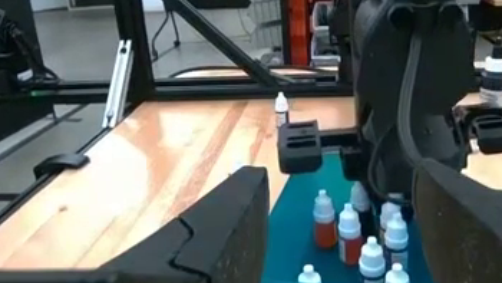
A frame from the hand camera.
<question>A crop window starts centred on the image; to move it farther from the white cap at [396, 279], should it slide left or right?</question>
<answer>Left</answer>
<question>After rotating the image 180 degrees, would the bottle at [326, 226] be shown higher than the white cap at [396, 279]?</question>
<answer>No</answer>
<question>If the next step is grabbing the white cap at [396, 279], which way, right or left in the camera image, should the gripper head?</question>
<answer>Right</answer>
<question>If pixels are streamed from the bottom row upward, does the bottle at [326, 226] arrive after the white cap at [396, 279]?</question>
<answer>Yes</answer>
